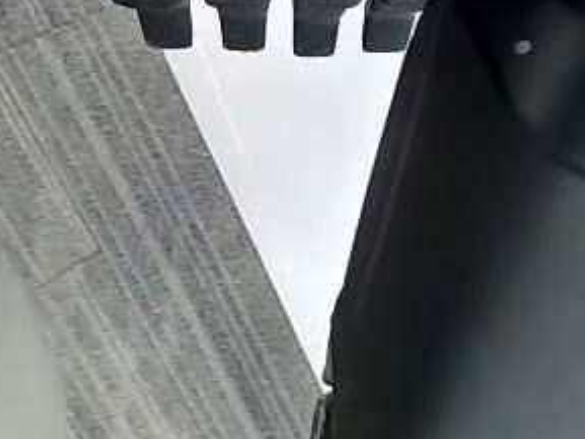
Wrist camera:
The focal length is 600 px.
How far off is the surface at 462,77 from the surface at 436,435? 3.1 centimetres
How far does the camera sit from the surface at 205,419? 70.7 centimetres
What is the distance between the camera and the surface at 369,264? 5.8 centimetres
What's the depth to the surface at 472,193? 4.6 centimetres
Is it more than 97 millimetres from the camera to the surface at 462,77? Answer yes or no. no
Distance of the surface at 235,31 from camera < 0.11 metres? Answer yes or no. no
